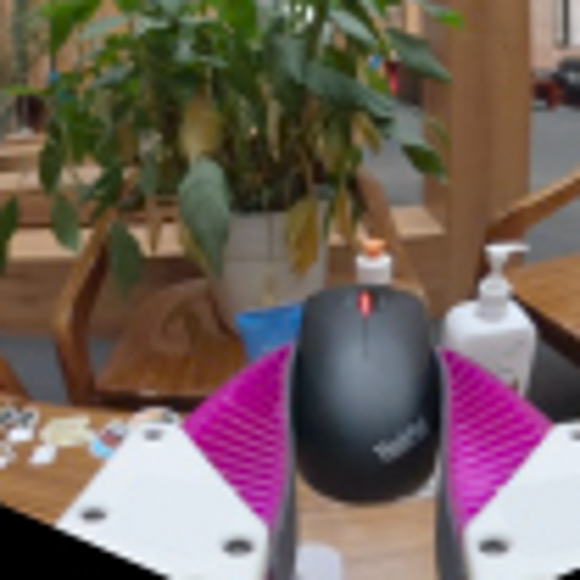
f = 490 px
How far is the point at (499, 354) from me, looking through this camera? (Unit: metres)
0.44 m

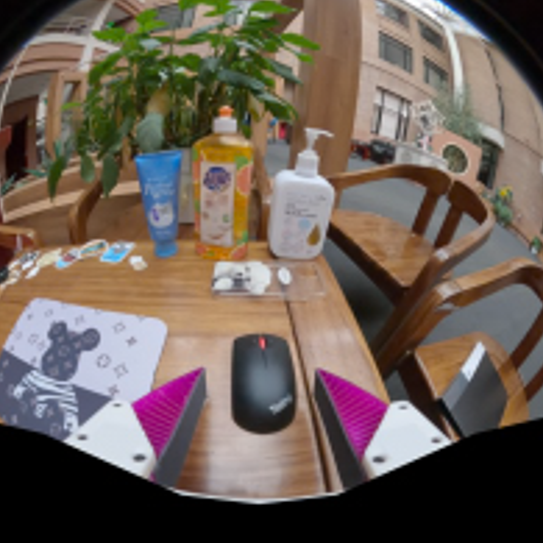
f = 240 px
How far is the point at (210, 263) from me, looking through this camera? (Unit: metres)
0.35 m

